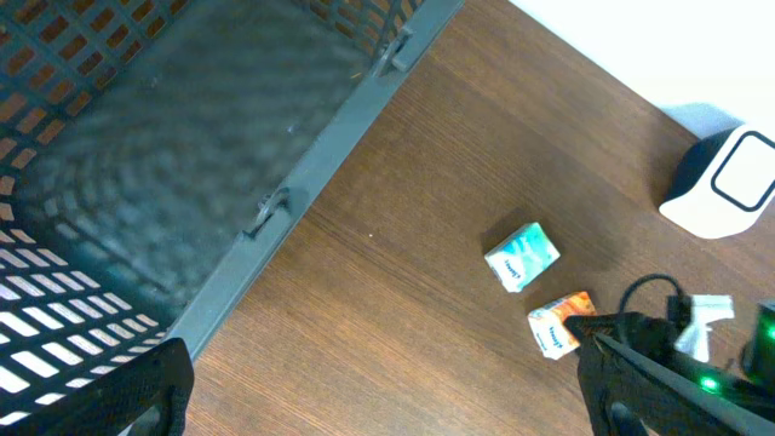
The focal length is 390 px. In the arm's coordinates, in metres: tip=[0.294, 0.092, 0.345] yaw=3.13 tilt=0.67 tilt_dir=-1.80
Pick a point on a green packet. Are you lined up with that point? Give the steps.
Green packet: at (526, 253)
Going straight down, the gripper lands at: (333, 307)
Error right in the image ≈ 0.220 m
Error up in the image ≈ 0.065 m
Image right, in the arm's axes = (cos(yaw), sin(yaw)) = (cos(3.13), sin(3.13)) = (-1.000, 0.012)
Image up, in the arm's axes = (-sin(yaw), cos(yaw)) = (-0.012, -1.000)
Move = error right × image right + error up × image up = 0.220 × (-1.000, 0.012) + 0.065 × (-0.012, -1.000) = (-0.221, -0.062) m
Target = tip + move = (0.294, 0.092) + (-0.221, -0.062) = (0.073, 0.030) m
Length of the move = √((-0.221)² + (-0.062)²) = 0.230 m
Lined up (within 0.02 m)? 0.230 ≥ 0.02, so no
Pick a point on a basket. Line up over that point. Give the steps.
Basket: at (189, 108)
Going straight down, the gripper lands at: (333, 307)
Error right in the image ≈ -0.165 m
Error up in the image ≈ 0.209 m
Image right, in the arm's axes = (cos(yaw), sin(yaw)) = (cos(3.13), sin(3.13)) = (-1.000, 0.012)
Image up, in the arm's axes = (-sin(yaw), cos(yaw)) = (-0.012, -1.000)
Move = error right × image right + error up × image up = -0.165 × (-1.000, 0.012) + 0.209 × (-0.012, -1.000) = (0.162, -0.211) m
Target = tip + move = (0.294, 0.092) + (0.162, -0.211) = (0.456, -0.119) m
Length of the move = √(0.162² + (-0.211)²) = 0.266 m
Lined up before moving (within 0.02 m)? 0.266 ≥ 0.02, so no
